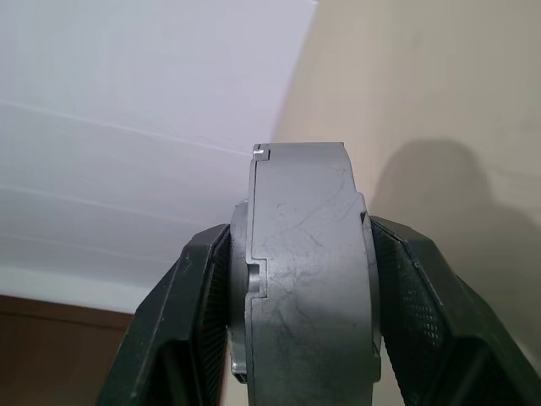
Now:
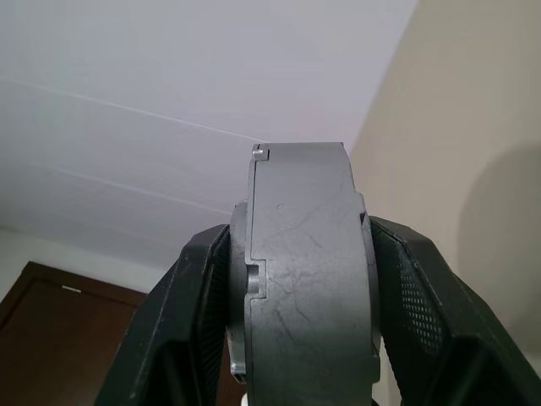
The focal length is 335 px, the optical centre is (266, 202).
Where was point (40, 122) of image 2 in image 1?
out of view
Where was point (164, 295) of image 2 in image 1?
on the gripper
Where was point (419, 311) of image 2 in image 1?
on the gripper
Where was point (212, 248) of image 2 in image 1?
on the gripper
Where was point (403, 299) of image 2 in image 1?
on the gripper
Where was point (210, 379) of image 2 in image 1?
on the gripper
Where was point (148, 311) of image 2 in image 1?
on the gripper
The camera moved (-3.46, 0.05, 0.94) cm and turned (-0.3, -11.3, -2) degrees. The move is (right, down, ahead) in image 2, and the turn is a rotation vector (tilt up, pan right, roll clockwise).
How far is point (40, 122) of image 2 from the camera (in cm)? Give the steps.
Match in image 1: out of view, so can't triangulate
Depth ≈ 83.1 cm
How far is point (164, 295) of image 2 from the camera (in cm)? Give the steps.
Match in image 1: it moves with the camera, so can't triangulate
Depth ≈ 6.5 cm
